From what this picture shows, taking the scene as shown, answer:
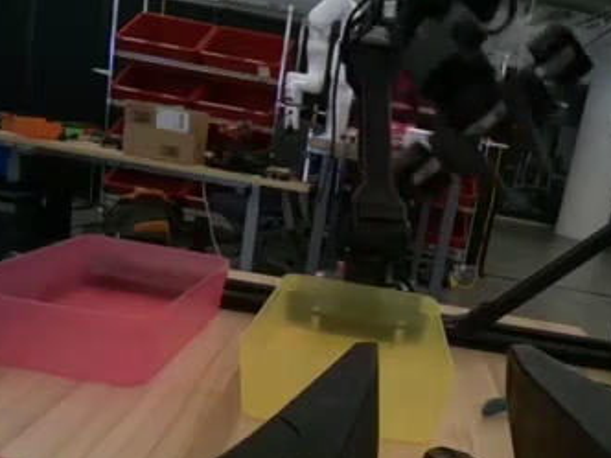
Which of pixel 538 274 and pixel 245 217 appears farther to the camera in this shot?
pixel 245 217

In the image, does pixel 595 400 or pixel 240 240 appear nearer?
pixel 595 400

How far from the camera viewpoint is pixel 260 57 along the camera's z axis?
3.715 metres

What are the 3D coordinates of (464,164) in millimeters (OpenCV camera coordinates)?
(135, -55, 495)

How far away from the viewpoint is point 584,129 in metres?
4.659

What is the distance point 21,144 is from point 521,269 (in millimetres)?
3015

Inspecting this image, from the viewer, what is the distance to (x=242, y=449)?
6.7 centimetres

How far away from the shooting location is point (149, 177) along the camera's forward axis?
3451mm

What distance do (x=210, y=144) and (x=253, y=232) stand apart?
51.1cm

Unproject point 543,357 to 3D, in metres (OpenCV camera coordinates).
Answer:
(0.040, 0.021, 0.093)

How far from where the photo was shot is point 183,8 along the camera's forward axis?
4.416 m

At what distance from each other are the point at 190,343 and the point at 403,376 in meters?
0.267

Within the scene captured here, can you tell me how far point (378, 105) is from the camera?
77.7cm

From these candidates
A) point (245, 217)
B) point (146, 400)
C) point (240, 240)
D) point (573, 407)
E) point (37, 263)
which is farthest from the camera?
point (240, 240)

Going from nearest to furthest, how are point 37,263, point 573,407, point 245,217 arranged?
point 573,407 → point 37,263 → point 245,217

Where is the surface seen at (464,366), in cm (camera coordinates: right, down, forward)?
(18.8, 16.3, 67.6)

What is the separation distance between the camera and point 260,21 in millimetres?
4460

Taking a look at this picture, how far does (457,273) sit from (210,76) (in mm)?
1888

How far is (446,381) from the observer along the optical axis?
47.6 centimetres

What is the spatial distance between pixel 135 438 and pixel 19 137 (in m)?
2.834

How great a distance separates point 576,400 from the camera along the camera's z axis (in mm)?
75

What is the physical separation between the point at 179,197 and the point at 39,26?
1588 mm

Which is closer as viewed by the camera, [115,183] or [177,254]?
[177,254]
